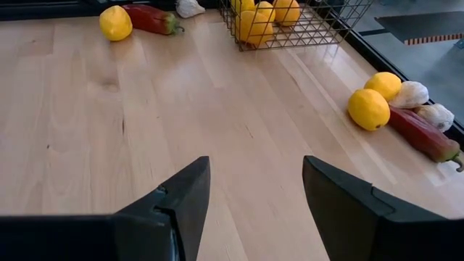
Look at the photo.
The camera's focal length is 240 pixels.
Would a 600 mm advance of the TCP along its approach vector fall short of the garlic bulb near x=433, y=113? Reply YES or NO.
NO
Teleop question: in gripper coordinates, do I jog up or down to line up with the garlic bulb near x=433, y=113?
Move down.
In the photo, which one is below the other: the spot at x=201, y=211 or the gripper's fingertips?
The spot at x=201, y=211 appears below the gripper's fingertips in the photo.
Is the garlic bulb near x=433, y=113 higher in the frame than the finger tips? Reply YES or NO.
YES.
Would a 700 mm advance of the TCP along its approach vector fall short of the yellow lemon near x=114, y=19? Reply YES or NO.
NO
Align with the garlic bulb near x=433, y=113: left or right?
The answer is right.
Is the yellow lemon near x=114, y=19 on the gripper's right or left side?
Hmm, left.
